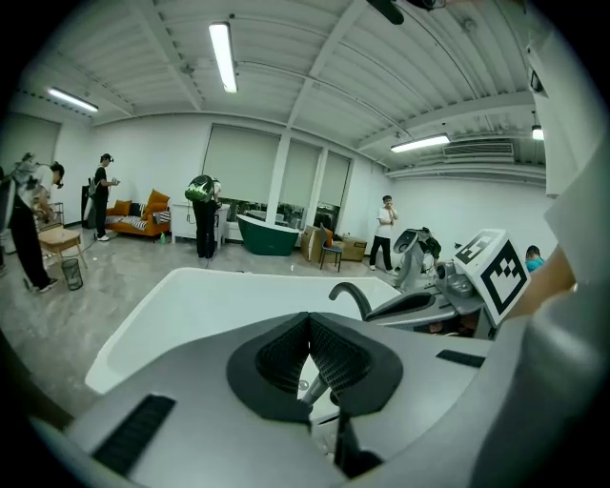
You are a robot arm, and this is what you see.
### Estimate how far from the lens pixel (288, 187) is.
3.06 metres

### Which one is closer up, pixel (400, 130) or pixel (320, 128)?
pixel (400, 130)

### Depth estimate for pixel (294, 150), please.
2.86 metres

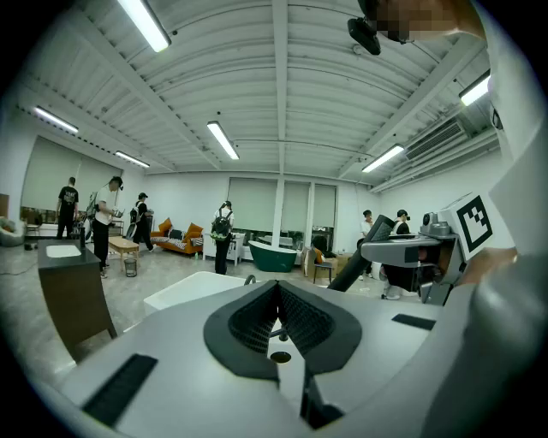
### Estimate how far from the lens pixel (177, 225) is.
3.66 metres

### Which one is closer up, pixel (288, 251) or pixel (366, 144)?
pixel (366, 144)

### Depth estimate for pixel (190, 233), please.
3.07 metres

